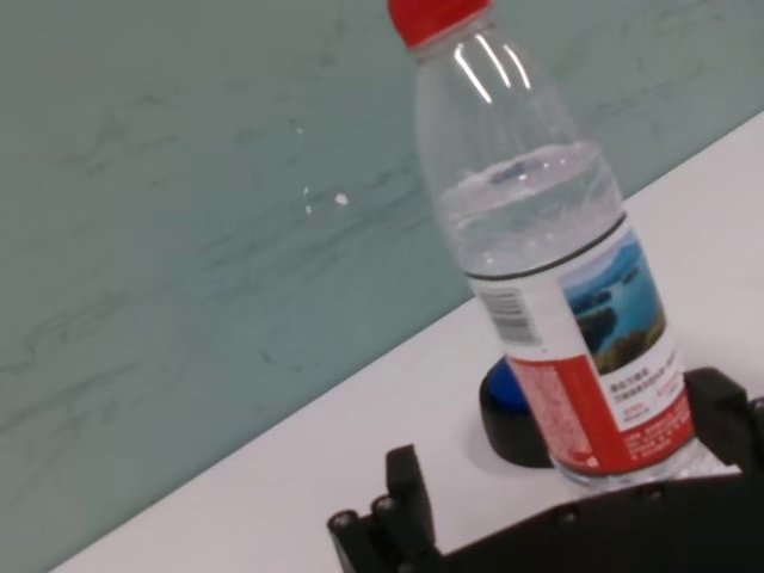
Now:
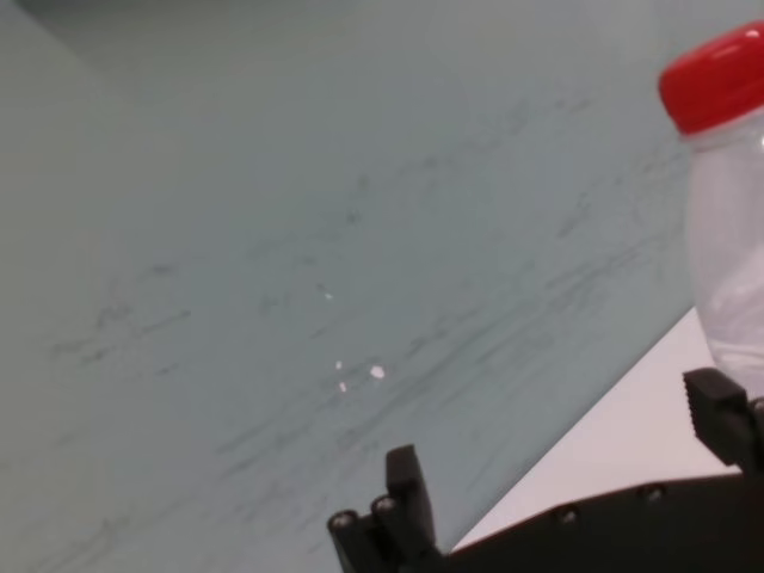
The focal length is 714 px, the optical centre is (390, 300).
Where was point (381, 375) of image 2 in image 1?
[345, 202]
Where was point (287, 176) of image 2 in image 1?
[264, 18]
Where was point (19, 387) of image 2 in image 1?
[40, 188]
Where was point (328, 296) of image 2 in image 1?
[299, 130]
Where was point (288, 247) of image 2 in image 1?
[263, 85]
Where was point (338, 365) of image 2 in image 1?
[305, 191]
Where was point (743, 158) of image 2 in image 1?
[442, 67]
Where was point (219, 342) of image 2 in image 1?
[199, 164]
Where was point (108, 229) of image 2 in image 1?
[105, 65]
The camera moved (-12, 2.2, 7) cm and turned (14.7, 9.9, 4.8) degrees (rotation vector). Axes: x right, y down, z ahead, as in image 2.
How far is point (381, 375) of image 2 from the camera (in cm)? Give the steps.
Match in image 1: (345, 202)
Lens distortion: small
With the camera's turn undone = (345, 202) rotated by (-14.7, -9.9, -4.8) degrees = (218, 396)
Parallax in x = 218 - 381 = -163 px
Pixels from centre = 218 - 390 = -172 px
Depth = (focal length · move right - pixels from centre · move ahead) / parallax = (714 · (-12) - (-172) · 7) / (-163) = (-8568 - (-1204)) / (-163) = -7364 / (-163) = 45.2 cm
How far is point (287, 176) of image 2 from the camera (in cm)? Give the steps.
Match in image 1: (264, 18)
Lens distortion: small
With the camera's turn undone = (264, 18) rotated by (-14.7, -9.9, -4.8) degrees = (128, 222)
Parallax in x = 128 - 287 = -159 px
Pixels from centre = 128 - 390 = -262 px
Depth = (focal length · move right - pixels from centre · move ahead) / parallax = (714 · (-12) - (-262) · 7) / (-159) = (-8568 - (-1834)) / (-159) = -6734 / (-159) = 42.4 cm
